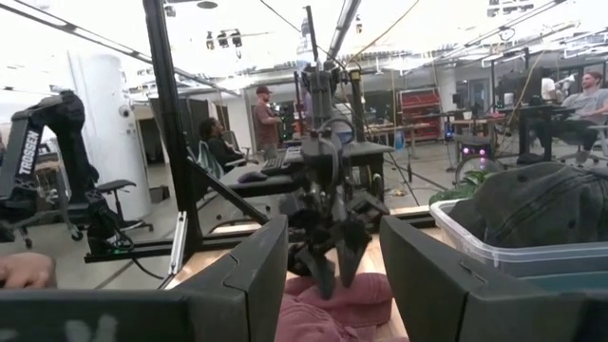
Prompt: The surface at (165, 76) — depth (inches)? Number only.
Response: 27.5

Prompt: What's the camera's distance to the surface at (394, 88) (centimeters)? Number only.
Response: 486.3

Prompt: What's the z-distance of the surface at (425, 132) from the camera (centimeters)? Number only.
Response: 491.0

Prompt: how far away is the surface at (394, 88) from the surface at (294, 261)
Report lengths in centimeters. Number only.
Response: 483.6

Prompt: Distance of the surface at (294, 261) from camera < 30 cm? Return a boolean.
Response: false

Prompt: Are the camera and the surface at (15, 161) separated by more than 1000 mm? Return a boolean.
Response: false

